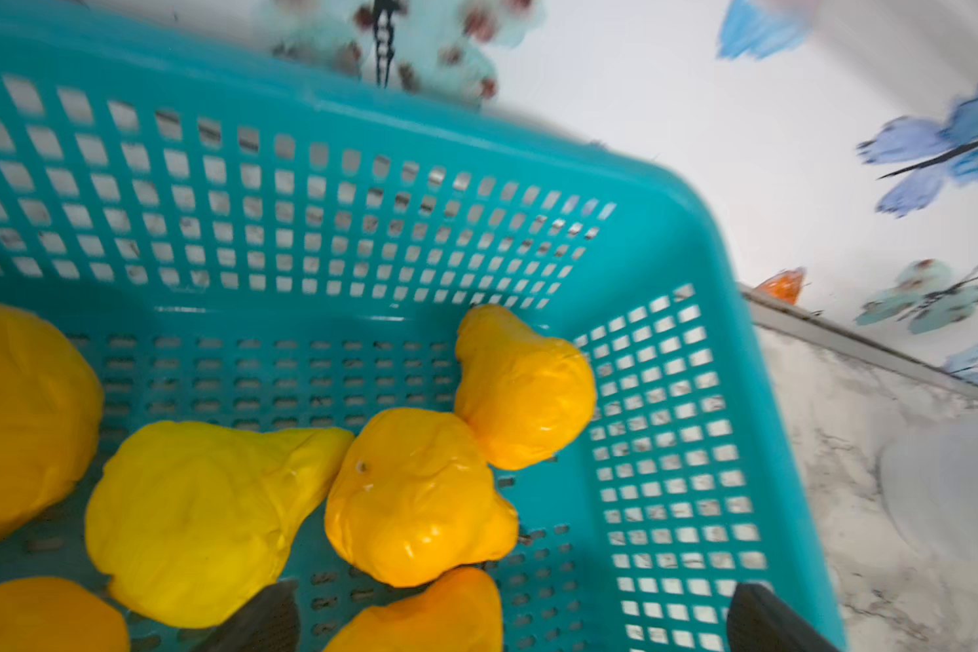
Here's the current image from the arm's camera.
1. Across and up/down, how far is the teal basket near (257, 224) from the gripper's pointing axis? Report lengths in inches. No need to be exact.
Move the gripper 4 inches to the left and 2 inches up.
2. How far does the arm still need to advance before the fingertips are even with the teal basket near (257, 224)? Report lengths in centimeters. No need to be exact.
About 11 centimeters along the axis.
